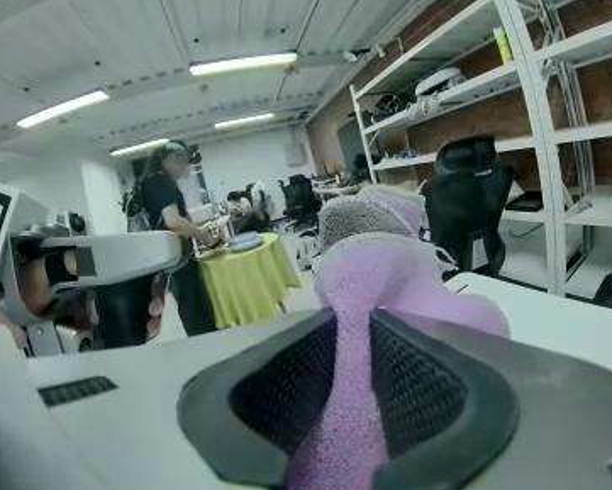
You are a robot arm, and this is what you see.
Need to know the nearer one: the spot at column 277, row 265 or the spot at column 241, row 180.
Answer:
the spot at column 277, row 265
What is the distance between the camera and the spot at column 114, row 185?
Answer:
507 cm
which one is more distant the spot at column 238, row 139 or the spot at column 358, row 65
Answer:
the spot at column 238, row 139
